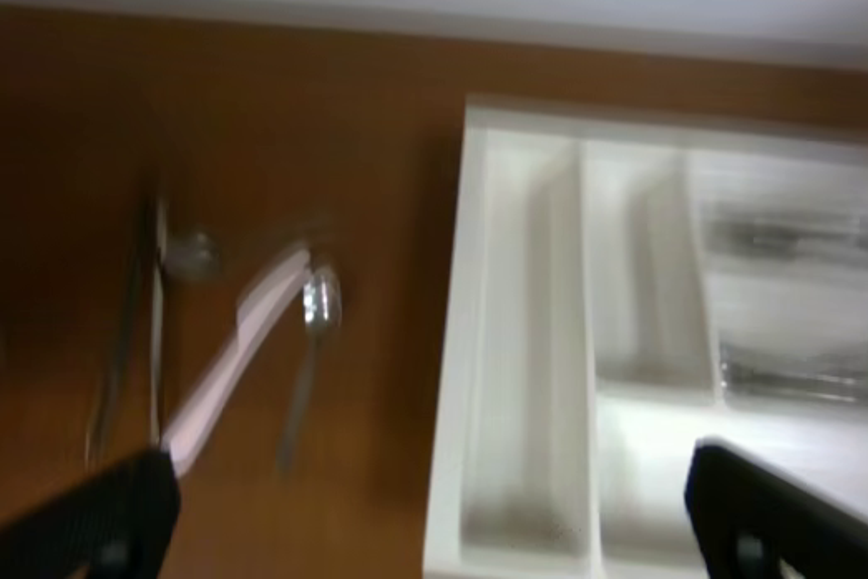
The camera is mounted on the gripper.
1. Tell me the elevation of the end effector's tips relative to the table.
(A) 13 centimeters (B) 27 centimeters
B
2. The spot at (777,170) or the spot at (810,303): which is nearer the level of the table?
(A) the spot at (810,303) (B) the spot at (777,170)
A
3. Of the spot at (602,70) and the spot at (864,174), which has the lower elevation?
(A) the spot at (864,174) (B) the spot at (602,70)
B
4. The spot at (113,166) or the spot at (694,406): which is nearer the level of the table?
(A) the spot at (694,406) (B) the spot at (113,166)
B
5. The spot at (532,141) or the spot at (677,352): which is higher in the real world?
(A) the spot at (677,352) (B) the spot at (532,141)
B
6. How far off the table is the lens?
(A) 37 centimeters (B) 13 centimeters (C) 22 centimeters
A
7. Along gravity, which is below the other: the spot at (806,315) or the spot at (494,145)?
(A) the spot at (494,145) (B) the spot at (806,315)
B
